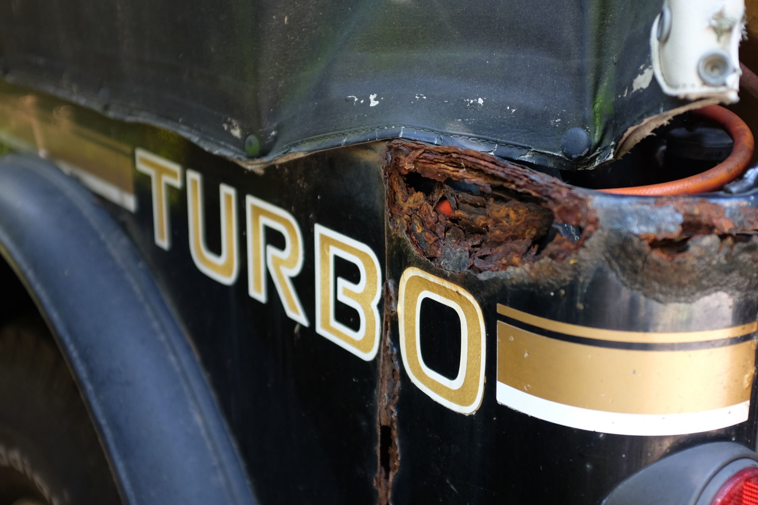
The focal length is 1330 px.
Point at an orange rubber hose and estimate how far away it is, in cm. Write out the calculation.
Location: (713, 173)
Opposite edges: (608, 193), (750, 131)
Apparent size = √((750 - 608)² + (193 - 131)²) = 155 px
Actual size ≈ 9.5 cm
Depth = focal length × actual size / apparent size = 1330 × 9.5 / 155 = 81.5 cm
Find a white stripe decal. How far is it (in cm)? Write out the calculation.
Location: (623, 418)
Opposite edges: (497, 401), (744, 420)
Apparent size = √((744 - 497)² + (420 - 401)²) = 248 px
Actual size ≈ 13.7 cm
Depth = focal length × actual size / apparent size = 1330 × 13.7 / 248 = 73.5 cm
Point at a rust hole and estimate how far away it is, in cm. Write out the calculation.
Location: (481, 210)
Opposite edges: (388, 186), (589, 234)
Apparent size = √((589 - 388)² + (234 - 186)²) = 207 px
Actual size ≈ 12.0 cm
Depth = focal length × actual size / apparent size = 1330 × 12.0 / 207 = 77.1 cm
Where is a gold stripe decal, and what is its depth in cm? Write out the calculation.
Location: (624, 376)
Opposite edges: (499, 365), (752, 385)
Apparent size = √((752 - 499)² + (385 - 365)²) = 254 px
Actual size ≈ 14.0 cm
Depth = focal length × actual size / apparent size = 1330 × 14.0 / 254 = 73.3 cm
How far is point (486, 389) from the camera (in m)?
0.774
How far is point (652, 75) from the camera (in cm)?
71.7
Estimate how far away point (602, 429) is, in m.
0.737
